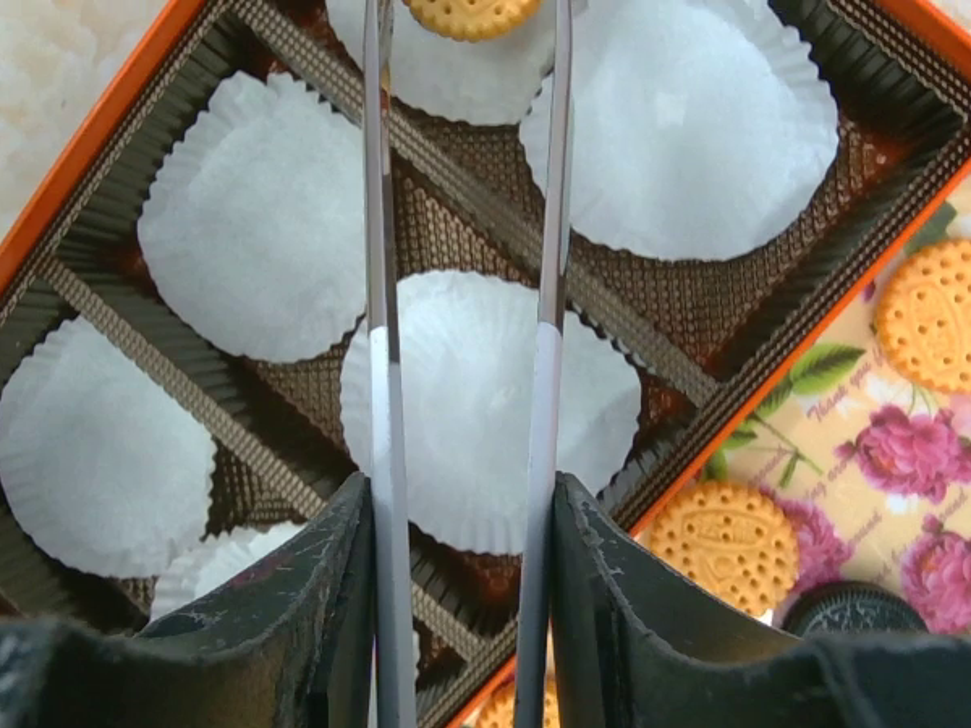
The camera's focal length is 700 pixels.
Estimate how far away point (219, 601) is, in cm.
8.2
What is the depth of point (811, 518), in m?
0.236
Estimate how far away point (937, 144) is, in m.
0.189
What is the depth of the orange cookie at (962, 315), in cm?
21.6
